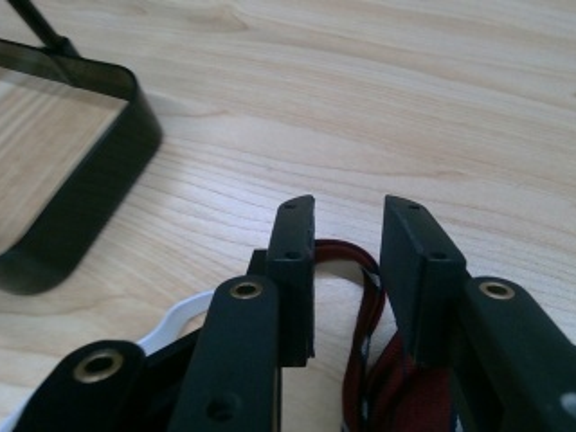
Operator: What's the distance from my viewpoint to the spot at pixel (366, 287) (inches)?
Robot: The depth is 5.6 in.
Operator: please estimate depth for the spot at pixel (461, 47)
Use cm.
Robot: Close to 19.6 cm.
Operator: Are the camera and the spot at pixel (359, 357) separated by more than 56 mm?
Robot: Yes.
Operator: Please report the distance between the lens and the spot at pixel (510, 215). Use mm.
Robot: Depth: 149 mm.
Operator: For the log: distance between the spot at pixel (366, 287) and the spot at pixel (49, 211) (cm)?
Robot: Looks like 11.3 cm.
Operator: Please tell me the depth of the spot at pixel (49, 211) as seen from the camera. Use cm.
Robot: Looks like 13.9 cm.
